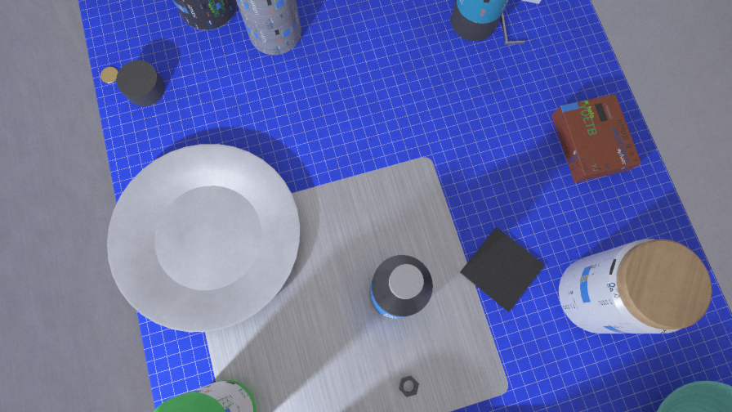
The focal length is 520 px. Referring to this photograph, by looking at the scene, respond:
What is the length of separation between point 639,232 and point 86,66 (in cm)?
149.9

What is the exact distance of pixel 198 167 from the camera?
23.75 inches

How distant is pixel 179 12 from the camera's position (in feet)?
2.125

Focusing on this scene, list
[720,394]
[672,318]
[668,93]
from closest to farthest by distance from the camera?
[672,318]
[720,394]
[668,93]

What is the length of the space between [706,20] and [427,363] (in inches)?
67.09

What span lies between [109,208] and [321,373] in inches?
40.94

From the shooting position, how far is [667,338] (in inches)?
22.84

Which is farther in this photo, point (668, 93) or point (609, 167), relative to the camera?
point (668, 93)

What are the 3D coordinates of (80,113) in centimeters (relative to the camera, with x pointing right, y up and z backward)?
(-75.2, 24.4, -135.9)

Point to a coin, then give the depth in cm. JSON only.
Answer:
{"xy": [109, 74], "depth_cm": 64.0}

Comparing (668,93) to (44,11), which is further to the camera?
(668,93)

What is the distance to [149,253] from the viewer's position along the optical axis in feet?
1.916

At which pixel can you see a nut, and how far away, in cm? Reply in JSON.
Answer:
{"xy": [412, 391], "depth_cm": 55.2}

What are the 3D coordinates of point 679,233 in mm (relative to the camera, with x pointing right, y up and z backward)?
(370, -32, -610)

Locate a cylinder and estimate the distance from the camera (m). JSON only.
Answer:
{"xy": [140, 83], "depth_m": 0.611}

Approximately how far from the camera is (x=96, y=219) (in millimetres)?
1277

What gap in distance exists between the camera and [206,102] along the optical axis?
0.636 meters

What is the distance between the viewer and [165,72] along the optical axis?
0.645 meters

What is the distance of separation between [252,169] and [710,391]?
551 mm

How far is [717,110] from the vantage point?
1.600 m

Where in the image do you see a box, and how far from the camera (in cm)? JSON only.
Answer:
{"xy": [595, 138], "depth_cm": 60.4}
